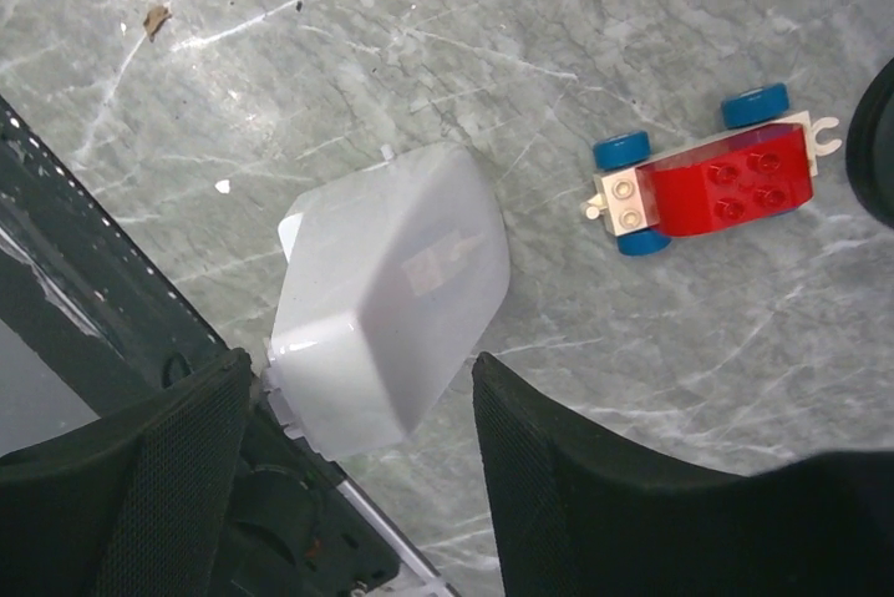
Would a line sliding down from the top of the photo reach the red toy car at 711,185 before the white metronome at 390,298? -> Yes
Scanning the camera image from right to left, does the red toy car at 711,185 show up later than the gripper? -> No
If only the right half of the picture were kept, would the red toy car at 711,185 be cropped out? -> No
With one ping from a sonar on the camera, would it pick up the echo off the white metronome at 390,298 before the one off the red toy car at 711,185? -> Yes
